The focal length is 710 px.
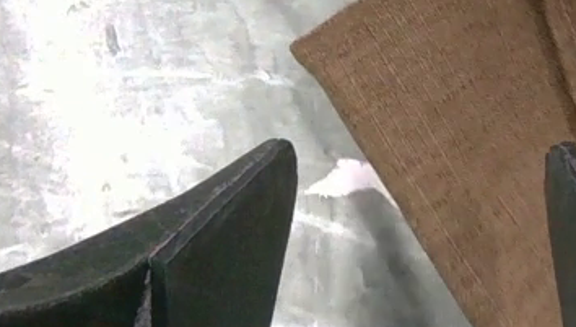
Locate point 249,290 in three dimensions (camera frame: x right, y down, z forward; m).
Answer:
(-0.006, 0.021, 0.124)

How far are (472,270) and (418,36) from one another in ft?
0.202

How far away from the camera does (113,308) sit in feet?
0.257

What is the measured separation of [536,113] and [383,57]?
0.146ft

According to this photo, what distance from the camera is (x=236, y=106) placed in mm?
203

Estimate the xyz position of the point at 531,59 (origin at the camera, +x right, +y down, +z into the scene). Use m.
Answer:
(0.066, -0.028, 0.184)

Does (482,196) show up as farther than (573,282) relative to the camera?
Yes

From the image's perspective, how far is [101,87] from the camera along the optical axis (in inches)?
8.13

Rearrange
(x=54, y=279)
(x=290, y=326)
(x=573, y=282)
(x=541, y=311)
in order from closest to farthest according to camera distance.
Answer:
(x=54, y=279) → (x=573, y=282) → (x=541, y=311) → (x=290, y=326)

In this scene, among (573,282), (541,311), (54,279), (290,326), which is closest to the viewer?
(54,279)

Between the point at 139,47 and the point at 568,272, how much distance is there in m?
0.135

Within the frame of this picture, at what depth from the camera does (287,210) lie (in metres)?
0.151

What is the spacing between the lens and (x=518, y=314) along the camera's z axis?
0.560 feet

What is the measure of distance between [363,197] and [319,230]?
15mm

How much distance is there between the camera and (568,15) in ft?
0.600

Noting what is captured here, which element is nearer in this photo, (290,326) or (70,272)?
(70,272)

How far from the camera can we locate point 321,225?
0.648 feet

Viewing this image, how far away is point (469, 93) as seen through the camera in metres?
0.181

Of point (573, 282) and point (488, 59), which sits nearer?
point (573, 282)

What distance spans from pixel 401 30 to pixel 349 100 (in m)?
0.023

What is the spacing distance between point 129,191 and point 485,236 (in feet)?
0.312

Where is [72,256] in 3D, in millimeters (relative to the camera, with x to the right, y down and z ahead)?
(-26, 11, 98)

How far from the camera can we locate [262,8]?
0.205m
